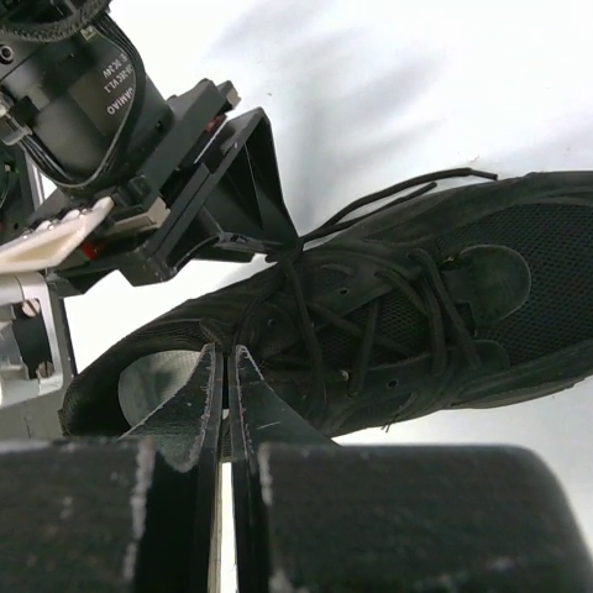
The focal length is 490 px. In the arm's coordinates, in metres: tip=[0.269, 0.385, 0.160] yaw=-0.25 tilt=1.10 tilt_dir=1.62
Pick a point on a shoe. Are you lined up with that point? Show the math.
Shoe: at (470, 295)
Going straight down, the gripper lands at: (277, 355)
Error right in the picture ~ 0.065 m
Error up in the picture ~ 0.022 m
Picture right, in the arm's axes = (cos(yaw), sin(yaw)) = (cos(-0.25), sin(-0.25)) = (0.969, -0.247)
Picture up, in the arm's axes = (-sin(yaw), cos(yaw)) = (0.247, 0.969)
Move = error right * picture right + error up * picture up = 0.065 * (0.969, -0.247) + 0.022 * (0.247, 0.969) = (0.068, 0.005) m
Target = tip + move = (0.269, 0.385) + (0.068, 0.005) = (0.337, 0.390) m
Distance to move = sqrt(0.068**2 + 0.005**2) = 0.068 m
Lined up (within 0.02 m)? 0.068 >= 0.02, so no
